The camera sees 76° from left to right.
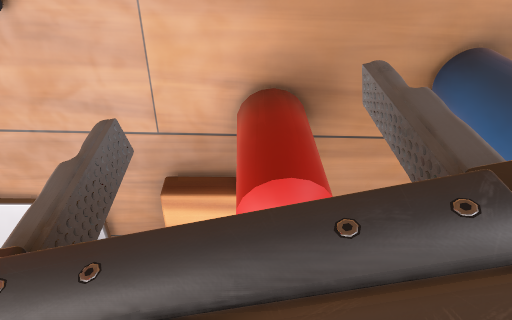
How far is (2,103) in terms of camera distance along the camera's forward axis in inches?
10.69

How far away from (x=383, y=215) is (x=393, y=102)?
6.4 cm

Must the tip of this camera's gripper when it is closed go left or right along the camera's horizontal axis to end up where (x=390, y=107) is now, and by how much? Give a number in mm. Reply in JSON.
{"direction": "right", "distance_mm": 54}

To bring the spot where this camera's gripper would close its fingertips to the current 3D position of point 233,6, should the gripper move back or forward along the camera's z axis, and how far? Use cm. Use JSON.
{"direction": "forward", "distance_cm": 8.3}

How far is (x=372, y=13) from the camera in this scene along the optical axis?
24.0cm

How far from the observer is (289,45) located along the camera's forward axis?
0.25 meters

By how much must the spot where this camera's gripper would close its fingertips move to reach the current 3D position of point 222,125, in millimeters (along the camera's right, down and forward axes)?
(-22, -8, 142)

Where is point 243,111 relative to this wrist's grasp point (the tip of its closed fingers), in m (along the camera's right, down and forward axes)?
(-0.002, -0.016, 0.110)

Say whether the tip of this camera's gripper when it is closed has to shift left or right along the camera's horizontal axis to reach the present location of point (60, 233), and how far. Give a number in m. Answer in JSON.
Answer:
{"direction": "left", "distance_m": 0.053}

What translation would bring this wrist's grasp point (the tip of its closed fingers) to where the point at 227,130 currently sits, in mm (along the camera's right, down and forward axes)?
(-18, -4, 146)

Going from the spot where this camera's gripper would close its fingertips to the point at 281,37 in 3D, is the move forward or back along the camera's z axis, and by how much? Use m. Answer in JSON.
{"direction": "forward", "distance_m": 0.097}

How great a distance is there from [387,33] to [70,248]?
0.835ft

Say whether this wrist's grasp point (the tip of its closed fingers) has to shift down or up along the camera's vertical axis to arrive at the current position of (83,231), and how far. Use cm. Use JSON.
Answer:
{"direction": "down", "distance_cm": 4.7}

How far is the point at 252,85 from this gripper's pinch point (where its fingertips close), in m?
0.13

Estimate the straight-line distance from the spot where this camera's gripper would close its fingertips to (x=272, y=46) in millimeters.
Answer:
122

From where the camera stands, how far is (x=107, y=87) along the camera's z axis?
26.7 centimetres

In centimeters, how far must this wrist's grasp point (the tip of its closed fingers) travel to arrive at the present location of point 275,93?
11.4

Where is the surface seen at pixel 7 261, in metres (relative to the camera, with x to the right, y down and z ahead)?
(-0.054, 0.022, 0.072)

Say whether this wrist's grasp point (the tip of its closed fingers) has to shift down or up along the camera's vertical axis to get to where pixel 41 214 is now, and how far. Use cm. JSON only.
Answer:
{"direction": "down", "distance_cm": 4.0}
